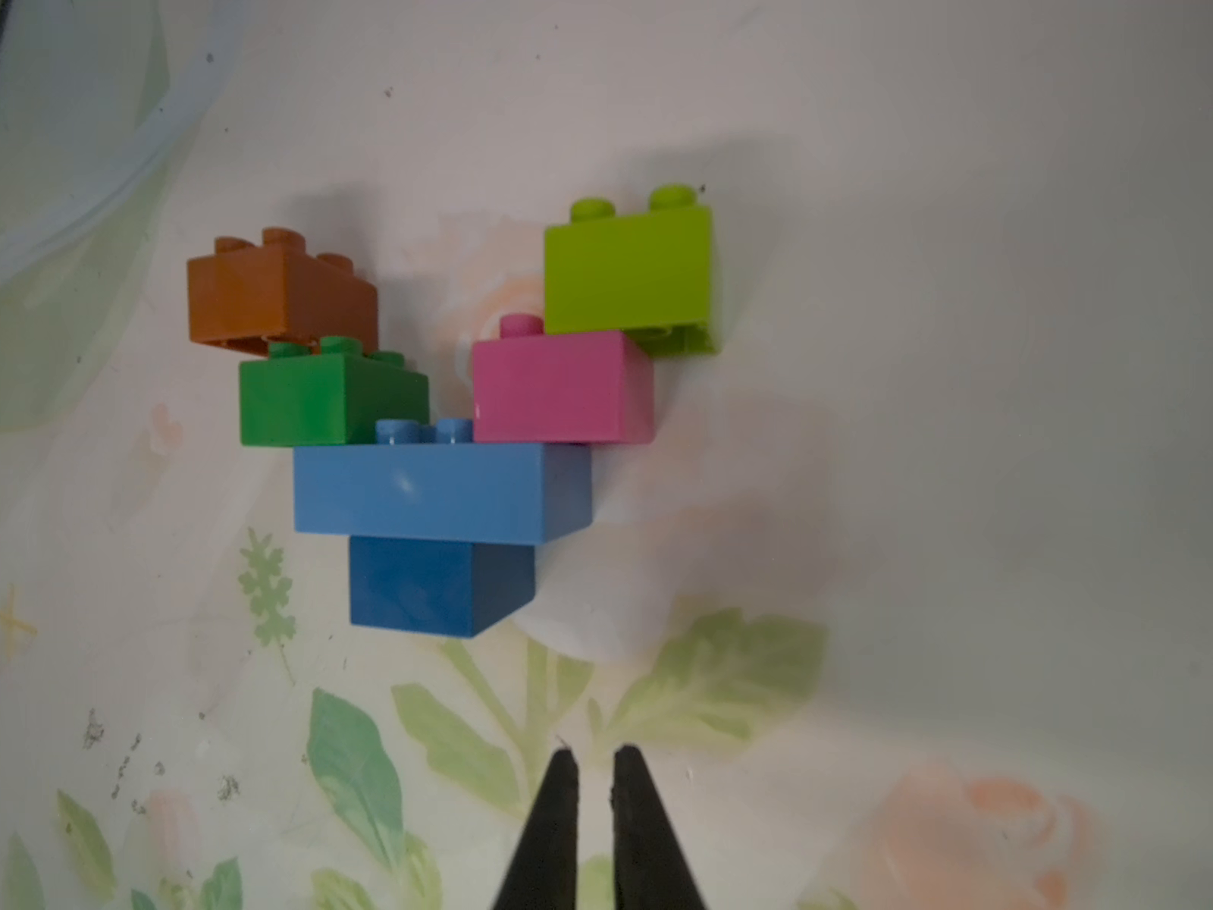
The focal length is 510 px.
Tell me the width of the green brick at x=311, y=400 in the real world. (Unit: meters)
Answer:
0.024
